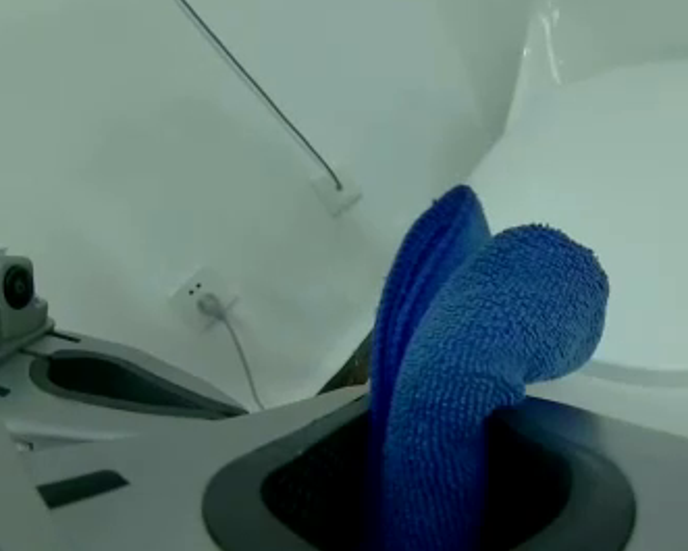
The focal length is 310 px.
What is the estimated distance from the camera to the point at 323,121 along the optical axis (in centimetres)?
63.4

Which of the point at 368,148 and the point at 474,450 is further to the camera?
the point at 368,148

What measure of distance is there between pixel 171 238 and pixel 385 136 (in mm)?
515

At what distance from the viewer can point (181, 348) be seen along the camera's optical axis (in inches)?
22.77

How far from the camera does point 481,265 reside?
84 millimetres

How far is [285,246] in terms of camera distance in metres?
0.648

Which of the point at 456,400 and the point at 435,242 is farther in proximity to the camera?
the point at 435,242

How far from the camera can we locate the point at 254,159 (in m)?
0.585

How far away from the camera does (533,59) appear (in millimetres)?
352

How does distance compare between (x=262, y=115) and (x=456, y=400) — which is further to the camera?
(x=262, y=115)

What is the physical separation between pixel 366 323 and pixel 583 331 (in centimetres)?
70.9

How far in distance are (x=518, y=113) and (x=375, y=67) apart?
44.5 cm

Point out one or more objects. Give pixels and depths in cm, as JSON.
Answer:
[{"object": "blue cloth", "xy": [458, 379], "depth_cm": 7.2}]

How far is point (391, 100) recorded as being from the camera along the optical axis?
705 mm

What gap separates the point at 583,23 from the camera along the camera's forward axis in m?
0.289

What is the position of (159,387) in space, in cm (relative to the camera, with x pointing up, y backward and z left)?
(-4.9, -13.4, 8.2)

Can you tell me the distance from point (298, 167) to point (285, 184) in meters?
0.044

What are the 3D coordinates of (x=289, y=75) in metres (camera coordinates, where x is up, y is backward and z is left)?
(0.400, -0.579, 0.128)
